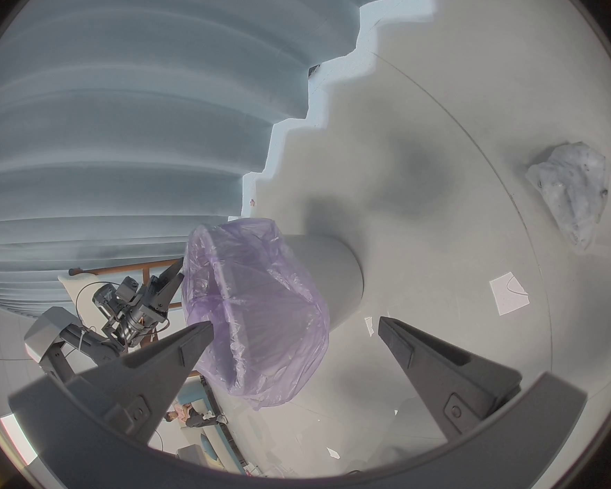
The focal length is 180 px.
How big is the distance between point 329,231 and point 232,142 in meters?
0.336

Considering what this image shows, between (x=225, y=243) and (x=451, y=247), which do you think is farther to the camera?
(x=451, y=247)

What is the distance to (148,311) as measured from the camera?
0.783ft

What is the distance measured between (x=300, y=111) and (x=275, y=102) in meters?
0.062

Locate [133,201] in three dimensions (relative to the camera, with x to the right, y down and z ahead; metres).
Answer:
(-0.495, -0.119, 0.385)

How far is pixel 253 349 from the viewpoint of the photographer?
0.455ft

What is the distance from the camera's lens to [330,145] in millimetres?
333

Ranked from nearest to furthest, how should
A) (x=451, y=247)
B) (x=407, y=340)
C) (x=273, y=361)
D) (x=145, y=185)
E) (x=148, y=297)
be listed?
(x=407, y=340) < (x=273, y=361) < (x=451, y=247) < (x=148, y=297) < (x=145, y=185)

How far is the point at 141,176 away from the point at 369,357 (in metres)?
0.728

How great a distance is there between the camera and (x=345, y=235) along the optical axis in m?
0.336

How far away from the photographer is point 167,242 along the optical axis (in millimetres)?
662

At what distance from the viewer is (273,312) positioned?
0.503ft

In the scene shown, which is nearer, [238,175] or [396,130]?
[396,130]

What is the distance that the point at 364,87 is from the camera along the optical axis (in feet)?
0.833

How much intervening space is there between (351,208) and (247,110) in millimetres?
354

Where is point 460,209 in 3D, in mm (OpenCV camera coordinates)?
(201, -43, 189)

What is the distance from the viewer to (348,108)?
0.287 metres

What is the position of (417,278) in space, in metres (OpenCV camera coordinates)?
(0.166, 0.052, 0.242)

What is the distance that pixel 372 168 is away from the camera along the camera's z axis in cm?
27.7

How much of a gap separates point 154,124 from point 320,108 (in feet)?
1.220

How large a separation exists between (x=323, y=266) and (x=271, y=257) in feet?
0.332

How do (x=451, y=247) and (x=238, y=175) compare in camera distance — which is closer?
(x=451, y=247)

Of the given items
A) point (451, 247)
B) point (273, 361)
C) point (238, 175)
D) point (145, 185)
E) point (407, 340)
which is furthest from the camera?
point (238, 175)
